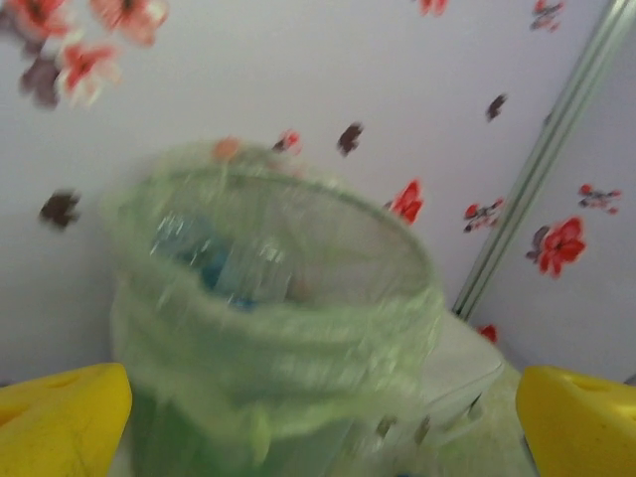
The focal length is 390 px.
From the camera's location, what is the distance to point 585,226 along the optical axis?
670 mm

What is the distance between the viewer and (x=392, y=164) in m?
0.562

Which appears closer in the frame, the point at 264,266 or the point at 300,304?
the point at 264,266

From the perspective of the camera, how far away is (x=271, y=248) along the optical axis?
1.170 ft

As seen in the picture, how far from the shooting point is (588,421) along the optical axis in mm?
70

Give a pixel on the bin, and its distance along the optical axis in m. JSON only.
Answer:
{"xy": [269, 329], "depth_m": 0.200}

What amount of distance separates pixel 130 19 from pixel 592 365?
0.823m

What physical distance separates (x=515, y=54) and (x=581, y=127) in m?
0.208

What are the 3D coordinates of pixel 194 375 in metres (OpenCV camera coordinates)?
(-0.073, 0.080, 0.228)

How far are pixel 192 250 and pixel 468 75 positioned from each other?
1.477 feet

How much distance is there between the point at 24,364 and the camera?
0.433 m

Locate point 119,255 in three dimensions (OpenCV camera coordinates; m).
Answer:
(-0.119, 0.011, 0.233)

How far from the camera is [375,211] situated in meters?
0.414

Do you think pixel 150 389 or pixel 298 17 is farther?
pixel 298 17

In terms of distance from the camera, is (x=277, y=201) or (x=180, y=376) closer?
(x=180, y=376)

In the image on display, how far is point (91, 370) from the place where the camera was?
3.27 inches

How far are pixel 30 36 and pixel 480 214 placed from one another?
2.279 feet

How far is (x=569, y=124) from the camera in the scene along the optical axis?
26.44 inches
